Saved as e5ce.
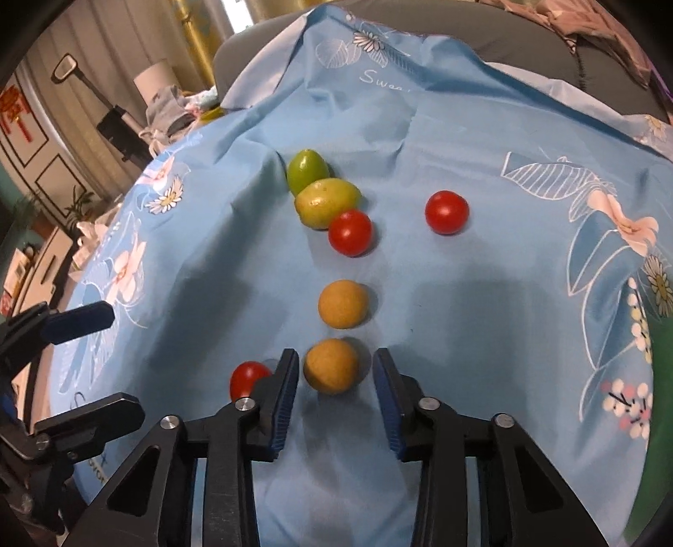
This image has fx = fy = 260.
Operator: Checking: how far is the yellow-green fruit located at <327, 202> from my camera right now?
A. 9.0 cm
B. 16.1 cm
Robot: B
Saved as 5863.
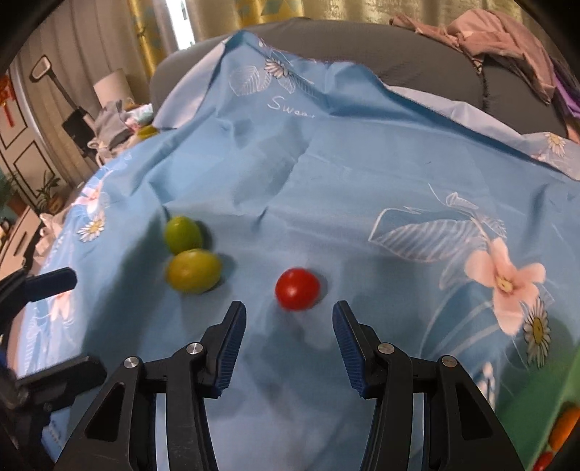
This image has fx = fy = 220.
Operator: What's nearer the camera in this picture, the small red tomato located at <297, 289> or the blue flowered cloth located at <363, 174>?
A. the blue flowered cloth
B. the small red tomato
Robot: B
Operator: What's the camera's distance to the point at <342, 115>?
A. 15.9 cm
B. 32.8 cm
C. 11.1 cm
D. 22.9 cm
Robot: B
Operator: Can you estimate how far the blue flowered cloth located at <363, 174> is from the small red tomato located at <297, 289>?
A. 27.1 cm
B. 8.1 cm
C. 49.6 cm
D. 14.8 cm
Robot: D
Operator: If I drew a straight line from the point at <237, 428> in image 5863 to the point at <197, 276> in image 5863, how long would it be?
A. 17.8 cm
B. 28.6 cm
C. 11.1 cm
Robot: C
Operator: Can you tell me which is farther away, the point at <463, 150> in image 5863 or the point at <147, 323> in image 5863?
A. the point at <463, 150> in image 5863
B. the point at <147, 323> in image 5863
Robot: A
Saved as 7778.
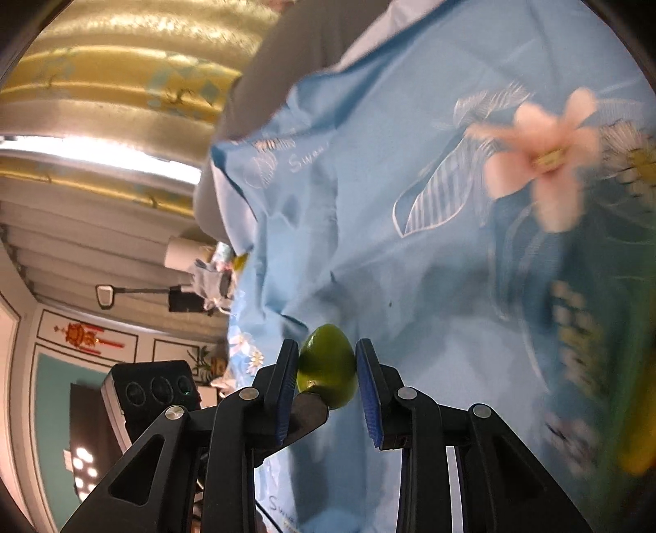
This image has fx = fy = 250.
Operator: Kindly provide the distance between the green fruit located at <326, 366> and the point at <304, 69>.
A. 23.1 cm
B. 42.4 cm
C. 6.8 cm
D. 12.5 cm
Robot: B
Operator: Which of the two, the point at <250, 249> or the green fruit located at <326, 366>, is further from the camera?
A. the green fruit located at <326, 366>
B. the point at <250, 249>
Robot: B
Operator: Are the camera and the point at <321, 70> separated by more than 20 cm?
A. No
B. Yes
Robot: B
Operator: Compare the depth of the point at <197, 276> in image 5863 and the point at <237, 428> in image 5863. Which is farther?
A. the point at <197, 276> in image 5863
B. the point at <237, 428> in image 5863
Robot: A
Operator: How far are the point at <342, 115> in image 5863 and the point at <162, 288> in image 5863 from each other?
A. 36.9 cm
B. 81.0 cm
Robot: A
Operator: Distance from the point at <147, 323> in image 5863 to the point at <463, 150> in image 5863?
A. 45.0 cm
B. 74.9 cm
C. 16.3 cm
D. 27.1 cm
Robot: A
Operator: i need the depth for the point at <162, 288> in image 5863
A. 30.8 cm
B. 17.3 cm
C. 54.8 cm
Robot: B
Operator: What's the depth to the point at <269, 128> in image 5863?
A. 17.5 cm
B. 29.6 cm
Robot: B
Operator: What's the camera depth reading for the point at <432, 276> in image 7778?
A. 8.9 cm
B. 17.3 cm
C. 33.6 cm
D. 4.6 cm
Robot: B
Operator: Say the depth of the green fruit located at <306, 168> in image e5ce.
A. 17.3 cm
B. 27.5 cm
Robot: A
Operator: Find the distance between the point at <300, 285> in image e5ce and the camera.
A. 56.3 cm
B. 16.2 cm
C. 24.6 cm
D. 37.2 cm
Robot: B
